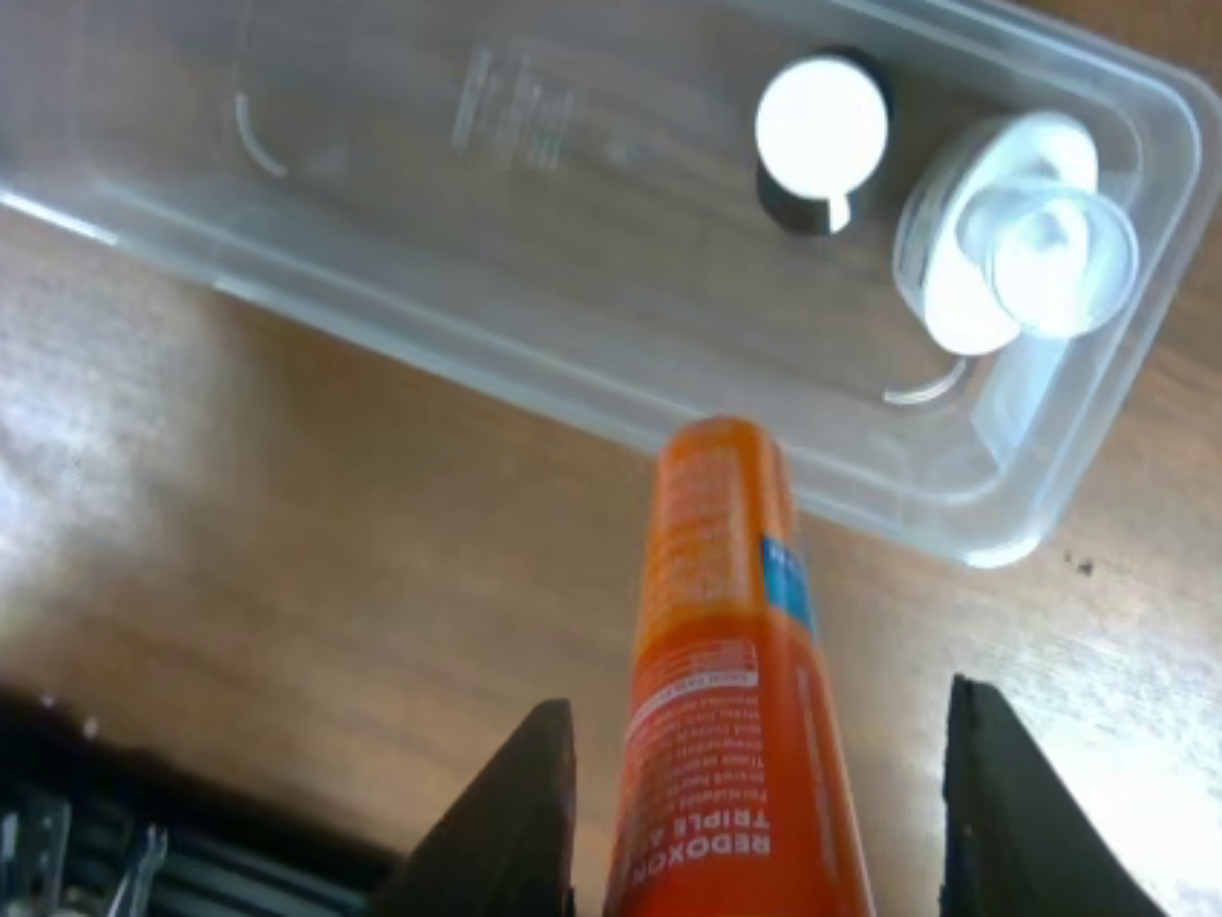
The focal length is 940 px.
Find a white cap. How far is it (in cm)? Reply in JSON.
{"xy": [822, 113], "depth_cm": 21.3}
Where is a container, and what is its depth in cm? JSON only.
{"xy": [381, 105], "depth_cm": 33.9}
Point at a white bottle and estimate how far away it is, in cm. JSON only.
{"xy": [1015, 263], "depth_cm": 18.7}
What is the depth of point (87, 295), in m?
0.373
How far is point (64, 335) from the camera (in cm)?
37.9
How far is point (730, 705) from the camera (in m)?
0.102
